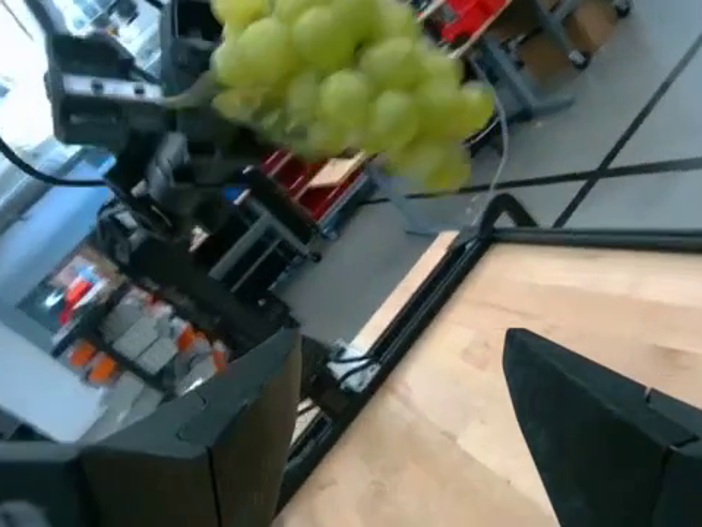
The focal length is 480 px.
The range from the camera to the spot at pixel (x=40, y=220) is 433.7 centimeters.
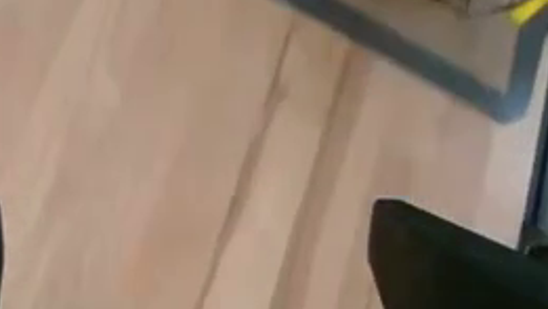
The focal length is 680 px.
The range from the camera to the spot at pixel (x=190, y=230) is 42.6 centimeters.
